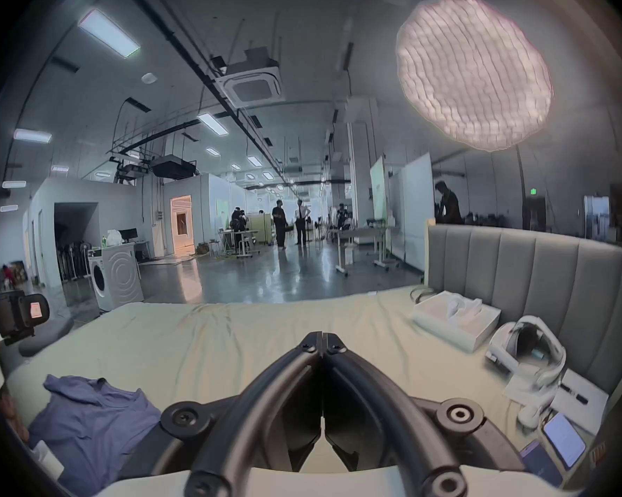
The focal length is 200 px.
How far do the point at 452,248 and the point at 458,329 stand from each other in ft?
1.443

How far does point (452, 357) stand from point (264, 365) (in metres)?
0.556

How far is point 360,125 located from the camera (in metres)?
5.163

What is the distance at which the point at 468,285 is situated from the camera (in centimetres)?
66.3

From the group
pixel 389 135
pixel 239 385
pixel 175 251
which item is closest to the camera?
pixel 239 385

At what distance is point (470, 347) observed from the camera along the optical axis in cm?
41.3

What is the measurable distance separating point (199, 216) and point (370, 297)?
7.141m

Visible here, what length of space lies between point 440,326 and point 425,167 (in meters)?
2.534

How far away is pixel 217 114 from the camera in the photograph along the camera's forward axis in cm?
361.6

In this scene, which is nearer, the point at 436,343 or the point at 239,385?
the point at 239,385

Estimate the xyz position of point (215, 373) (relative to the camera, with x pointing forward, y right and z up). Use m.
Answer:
(0.472, -0.288, -0.368)

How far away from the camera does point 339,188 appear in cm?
628.5

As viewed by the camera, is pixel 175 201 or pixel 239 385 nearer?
pixel 239 385

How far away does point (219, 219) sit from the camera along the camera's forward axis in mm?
6658

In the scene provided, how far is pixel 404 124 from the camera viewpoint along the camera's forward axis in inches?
188.24

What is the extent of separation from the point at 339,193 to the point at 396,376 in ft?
20.644

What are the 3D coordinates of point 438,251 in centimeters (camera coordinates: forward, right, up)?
(88.0, 64.8, -1.5)

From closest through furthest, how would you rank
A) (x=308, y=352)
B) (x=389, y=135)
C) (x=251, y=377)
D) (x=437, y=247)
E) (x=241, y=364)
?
1. (x=308, y=352)
2. (x=251, y=377)
3. (x=241, y=364)
4. (x=437, y=247)
5. (x=389, y=135)

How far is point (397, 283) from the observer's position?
8.054 feet

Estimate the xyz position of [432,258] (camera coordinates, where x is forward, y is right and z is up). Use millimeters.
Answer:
(943, 656, -50)

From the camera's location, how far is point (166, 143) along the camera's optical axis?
499.5 cm

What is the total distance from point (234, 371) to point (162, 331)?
507 millimetres

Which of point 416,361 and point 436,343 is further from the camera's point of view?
point 436,343
